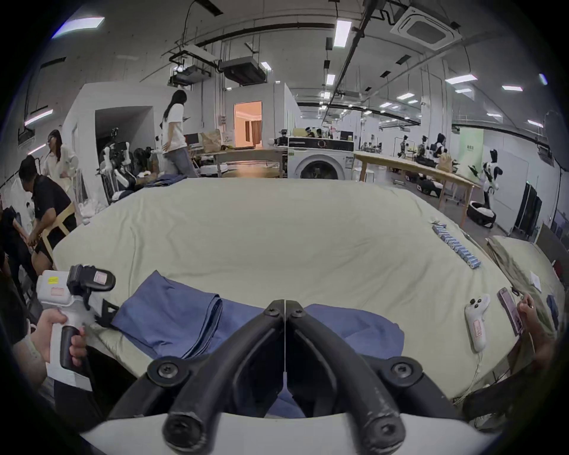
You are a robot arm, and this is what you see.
z offset point 264,197 from point 265,237: 11.4 inches
estimated depth of point 311,276: 12.6 inches
distance from camera to point 310,114: 260.6 inches
estimated depth of point 309,102: 254.7 inches
point 313,299 depth from viewpoint: 10.6 inches
point 283,120 camera distance: 210.4 inches
dist point 311,276 to point 283,120: 253.3 inches
